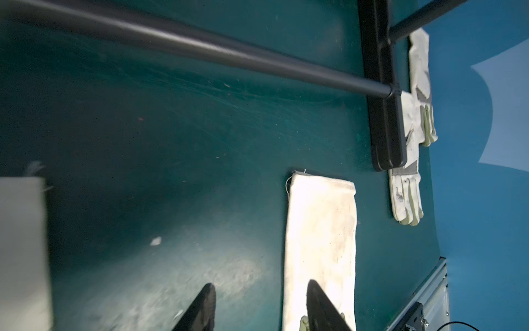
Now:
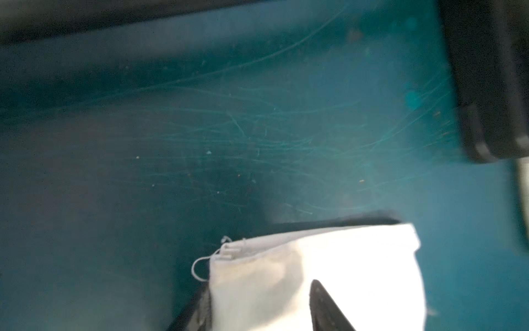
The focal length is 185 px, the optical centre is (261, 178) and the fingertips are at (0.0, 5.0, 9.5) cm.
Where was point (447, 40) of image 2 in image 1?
[369, 121]
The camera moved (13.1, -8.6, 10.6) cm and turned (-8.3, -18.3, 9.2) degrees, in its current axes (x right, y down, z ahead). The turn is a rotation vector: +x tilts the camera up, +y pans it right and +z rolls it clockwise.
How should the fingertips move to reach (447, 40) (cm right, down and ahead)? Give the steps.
In image 1: (369, 121)
Lens distortion: small
Without the rotation = (369, 121) rotated by (8.3, 18.3, -9.2) degrees = (466, 37)
Shift in x = 466 - 447 = 19 px
Pixels from centre = 466 - 261 = 205 px
Depth = (focal length × move right - pixels from centre × move ahead) / shift = (185 × 13.1 - 205 × 10.6) / 19 = (2423.5 - 2173) / 19 = 250.5 / 19 = 13.2 cm
Right of the camera ≈ 13.2 cm
Down from the camera ≈ -9.2 cm
Offset = (right, down, depth) - fingertips = (13.2, -9.2, 13.2) - (0.0, 5.0, 9.5) = (13.2, -14.2, 3.7) cm
Between the fingers? no
